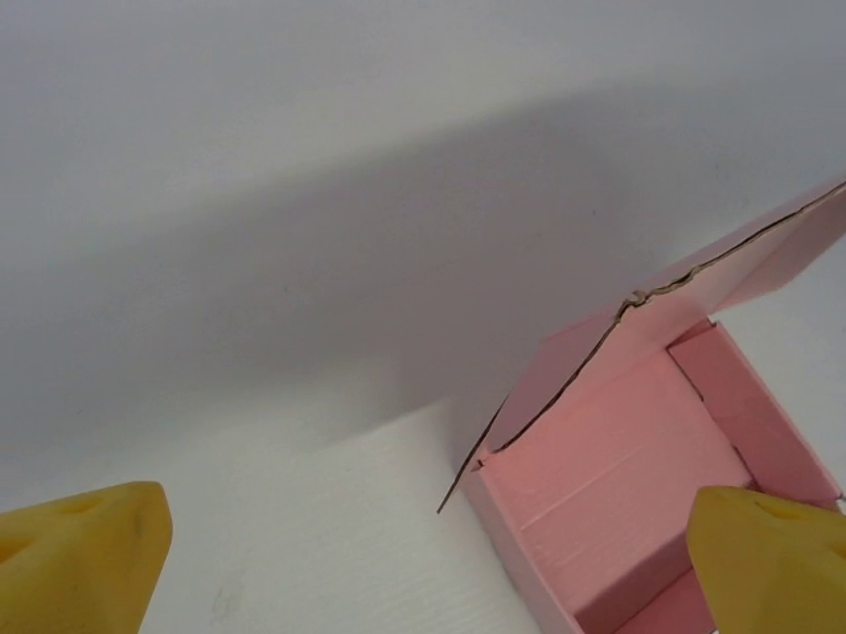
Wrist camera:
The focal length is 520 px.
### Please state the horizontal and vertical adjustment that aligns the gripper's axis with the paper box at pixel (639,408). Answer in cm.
11.5 centimeters to the right, 9.6 centimeters down

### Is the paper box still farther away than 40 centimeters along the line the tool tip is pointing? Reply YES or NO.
NO

